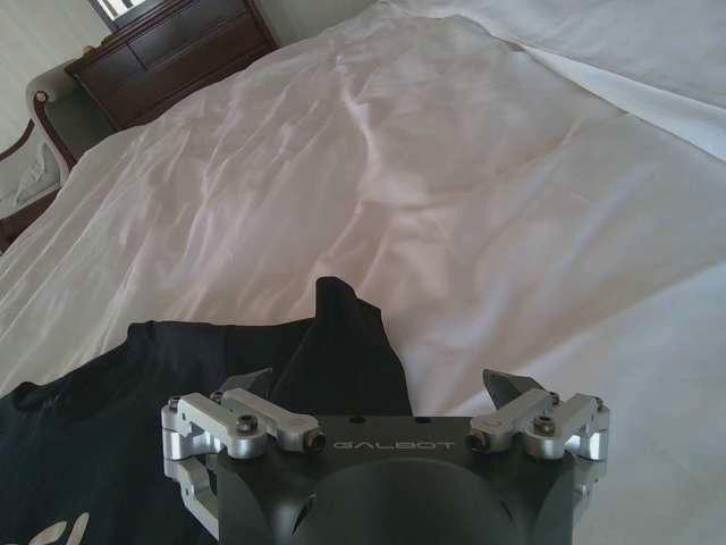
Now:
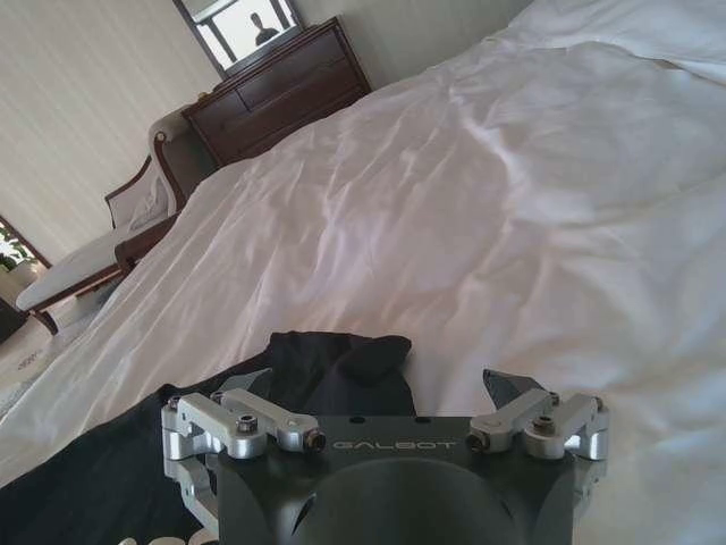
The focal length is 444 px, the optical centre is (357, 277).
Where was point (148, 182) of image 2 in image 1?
[32, 148]
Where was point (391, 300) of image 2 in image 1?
[247, 285]
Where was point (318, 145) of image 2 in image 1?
[208, 113]
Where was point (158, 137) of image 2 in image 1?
[38, 98]
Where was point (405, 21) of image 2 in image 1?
out of view
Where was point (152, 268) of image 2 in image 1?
[24, 253]
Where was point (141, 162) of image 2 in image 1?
[22, 126]
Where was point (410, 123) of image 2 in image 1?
[295, 92]
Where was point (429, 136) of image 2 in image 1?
[309, 108]
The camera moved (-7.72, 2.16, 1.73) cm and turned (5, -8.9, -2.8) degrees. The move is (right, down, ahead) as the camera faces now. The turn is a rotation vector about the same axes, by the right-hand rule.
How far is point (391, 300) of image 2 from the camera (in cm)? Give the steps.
Same point in image 1: (247, 285)
Lens distortion: small
Corrected for the turn = (247, 285) rotated by (-5, 8.9, 2.8) degrees = (317, 320)
Parallax in x = 317 − 391 = -74 px
Pixels from centre = 317 − 357 = -40 px
Depth = (focal length × move right − pixels from centre × move ahead) ÷ parallax = (444 × (-7.72) − (-40) × 1.73) ÷ (-74) = (-3427.68 − (-69.2)) ÷ (-74) = -3358.48 ÷ (-74) = 45.4 cm
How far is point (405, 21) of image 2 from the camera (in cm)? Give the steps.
Same point in image 1: out of view, so can't triangulate
Depth ≈ 292.4 cm
